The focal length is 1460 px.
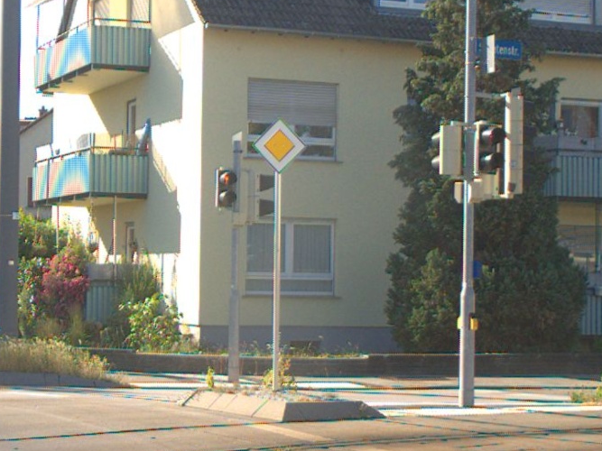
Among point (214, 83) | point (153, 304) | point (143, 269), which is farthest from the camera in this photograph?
point (143, 269)

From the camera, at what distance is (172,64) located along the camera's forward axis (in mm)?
31892

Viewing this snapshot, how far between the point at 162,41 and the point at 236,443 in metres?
20.8

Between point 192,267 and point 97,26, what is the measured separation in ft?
19.3

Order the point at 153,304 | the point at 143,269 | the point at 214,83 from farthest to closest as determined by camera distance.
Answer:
the point at 143,269, the point at 214,83, the point at 153,304

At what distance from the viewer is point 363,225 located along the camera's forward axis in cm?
3159

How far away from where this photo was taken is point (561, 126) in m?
32.4

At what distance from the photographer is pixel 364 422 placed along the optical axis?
14645 mm

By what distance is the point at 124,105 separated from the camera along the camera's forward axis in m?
34.9

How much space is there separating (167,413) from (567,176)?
1911 centimetres

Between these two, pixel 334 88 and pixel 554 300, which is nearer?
pixel 554 300

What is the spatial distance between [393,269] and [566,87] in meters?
7.90

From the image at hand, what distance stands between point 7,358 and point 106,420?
7151mm

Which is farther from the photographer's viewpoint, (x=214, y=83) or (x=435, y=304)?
(x=214, y=83)

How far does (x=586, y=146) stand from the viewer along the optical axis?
1286 inches

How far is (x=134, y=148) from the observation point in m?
32.8

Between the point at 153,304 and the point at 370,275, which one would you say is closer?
the point at 153,304

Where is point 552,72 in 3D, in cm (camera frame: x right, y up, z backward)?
(556, 326, -3375)

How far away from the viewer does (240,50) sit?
30.4 m

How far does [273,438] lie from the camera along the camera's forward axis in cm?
1299

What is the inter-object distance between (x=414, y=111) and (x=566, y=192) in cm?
511

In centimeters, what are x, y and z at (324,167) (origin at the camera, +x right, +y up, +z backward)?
(48, 118, -3120)

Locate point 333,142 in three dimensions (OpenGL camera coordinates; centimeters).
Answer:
(68, 168, -3146)
